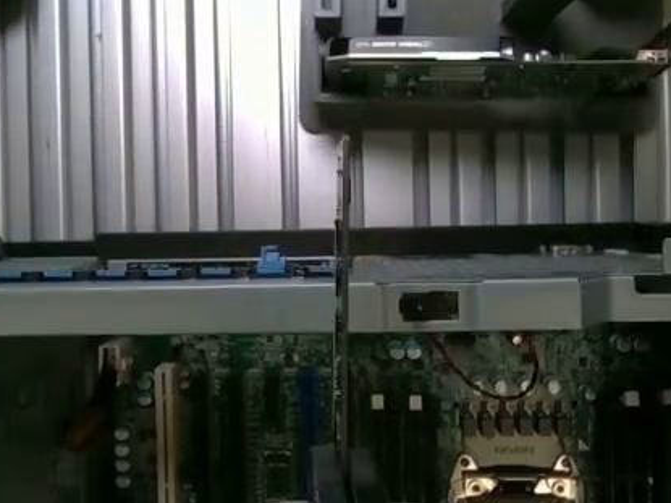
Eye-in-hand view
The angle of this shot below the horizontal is 87°.
